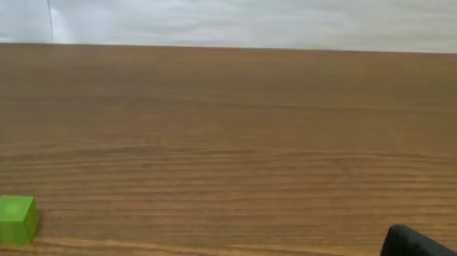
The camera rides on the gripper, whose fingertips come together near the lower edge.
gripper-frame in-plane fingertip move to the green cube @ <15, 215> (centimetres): 12.4 to the left, 12.8 down
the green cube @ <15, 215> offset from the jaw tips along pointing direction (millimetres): 154
